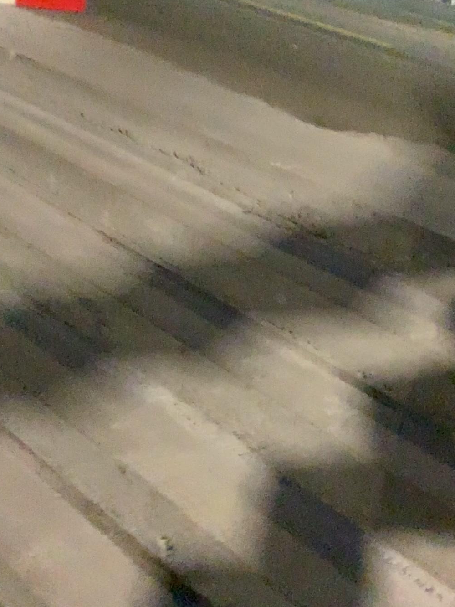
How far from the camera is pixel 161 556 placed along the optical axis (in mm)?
1553

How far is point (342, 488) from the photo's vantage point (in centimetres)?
161

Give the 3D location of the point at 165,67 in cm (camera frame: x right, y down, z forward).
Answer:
(-29, -107, 335)

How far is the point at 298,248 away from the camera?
83.1 inches

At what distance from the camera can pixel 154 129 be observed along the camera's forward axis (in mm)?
2503

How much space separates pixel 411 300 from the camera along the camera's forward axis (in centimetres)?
189

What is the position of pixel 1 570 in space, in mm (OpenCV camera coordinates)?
(-493, 579, 1547)

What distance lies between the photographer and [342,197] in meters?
2.14

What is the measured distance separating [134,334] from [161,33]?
10.7 ft

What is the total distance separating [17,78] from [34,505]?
1.91 meters

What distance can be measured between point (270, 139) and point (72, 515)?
1.48 meters

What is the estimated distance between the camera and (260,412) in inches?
66.5

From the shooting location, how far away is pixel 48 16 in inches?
162

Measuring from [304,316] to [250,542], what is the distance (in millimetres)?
625

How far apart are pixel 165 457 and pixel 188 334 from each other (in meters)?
0.35

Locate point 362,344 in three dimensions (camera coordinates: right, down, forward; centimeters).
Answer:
(33, 10, 176)

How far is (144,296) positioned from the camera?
6.62 feet

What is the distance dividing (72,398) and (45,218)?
2.49 ft
